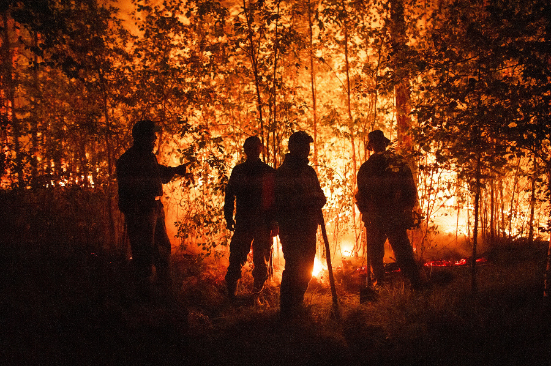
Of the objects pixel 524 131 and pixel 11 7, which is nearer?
pixel 524 131

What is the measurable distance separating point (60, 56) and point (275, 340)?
3.98 metres

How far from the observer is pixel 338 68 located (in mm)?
5953

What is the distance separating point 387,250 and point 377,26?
433cm

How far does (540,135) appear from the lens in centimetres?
285

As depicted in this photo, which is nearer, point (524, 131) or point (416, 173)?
point (524, 131)

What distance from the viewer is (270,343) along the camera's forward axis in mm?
3357

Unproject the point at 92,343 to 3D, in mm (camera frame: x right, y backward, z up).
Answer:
(-1849, -3312, -1626)

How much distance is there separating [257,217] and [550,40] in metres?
3.44

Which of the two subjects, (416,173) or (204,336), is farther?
(416,173)

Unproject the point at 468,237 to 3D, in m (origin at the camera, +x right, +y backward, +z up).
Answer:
(4.14, -7.04, -1.18)

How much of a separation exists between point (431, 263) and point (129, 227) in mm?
4704

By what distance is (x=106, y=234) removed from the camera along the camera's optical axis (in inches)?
266

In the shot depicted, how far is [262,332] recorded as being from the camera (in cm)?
359

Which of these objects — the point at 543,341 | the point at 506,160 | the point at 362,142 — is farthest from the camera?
the point at 362,142

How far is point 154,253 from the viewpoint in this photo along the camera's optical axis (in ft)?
14.8

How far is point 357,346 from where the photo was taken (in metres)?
3.24

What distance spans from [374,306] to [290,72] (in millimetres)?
4153

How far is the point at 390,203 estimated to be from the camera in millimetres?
4309

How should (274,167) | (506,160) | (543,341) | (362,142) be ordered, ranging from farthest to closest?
(362,142), (274,167), (506,160), (543,341)

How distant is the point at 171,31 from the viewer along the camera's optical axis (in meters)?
5.41

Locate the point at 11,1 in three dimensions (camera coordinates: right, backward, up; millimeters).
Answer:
(-2615, -3248, 1801)

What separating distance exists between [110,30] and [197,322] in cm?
476
